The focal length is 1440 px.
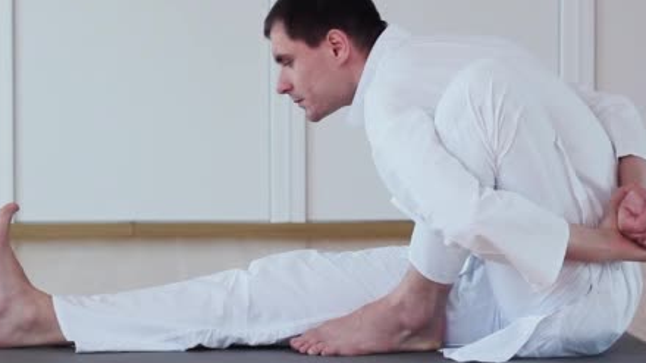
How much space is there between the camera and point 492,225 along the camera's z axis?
87.7 inches

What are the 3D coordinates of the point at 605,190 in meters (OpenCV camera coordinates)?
(0.48, 0.01, 2.45)

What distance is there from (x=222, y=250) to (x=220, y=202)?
0.63 m

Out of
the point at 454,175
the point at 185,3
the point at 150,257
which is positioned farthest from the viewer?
the point at 185,3

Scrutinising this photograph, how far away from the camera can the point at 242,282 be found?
253cm

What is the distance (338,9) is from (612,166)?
550mm

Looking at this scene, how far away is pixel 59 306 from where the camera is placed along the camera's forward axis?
8.32 feet

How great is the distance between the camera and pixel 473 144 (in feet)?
7.59

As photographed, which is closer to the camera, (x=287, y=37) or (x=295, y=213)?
(x=287, y=37)

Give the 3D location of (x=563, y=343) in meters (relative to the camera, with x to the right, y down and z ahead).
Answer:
(0.42, 0.28, 2.50)

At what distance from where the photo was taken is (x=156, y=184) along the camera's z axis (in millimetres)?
5391

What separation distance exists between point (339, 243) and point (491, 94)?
2.85 m

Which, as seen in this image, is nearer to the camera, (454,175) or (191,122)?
(454,175)

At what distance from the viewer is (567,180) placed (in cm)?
239

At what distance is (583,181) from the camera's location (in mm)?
2432

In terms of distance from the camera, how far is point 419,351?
2.58 metres

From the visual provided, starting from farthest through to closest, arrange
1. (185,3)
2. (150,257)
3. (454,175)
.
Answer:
(185,3) > (150,257) > (454,175)

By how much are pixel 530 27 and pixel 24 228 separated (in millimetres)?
2064

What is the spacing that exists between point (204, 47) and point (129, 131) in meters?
0.42

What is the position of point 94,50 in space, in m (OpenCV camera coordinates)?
(-0.85, -0.49, 5.34)

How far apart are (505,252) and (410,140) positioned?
230mm

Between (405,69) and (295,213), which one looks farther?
(295,213)

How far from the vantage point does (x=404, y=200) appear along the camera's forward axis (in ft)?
7.60
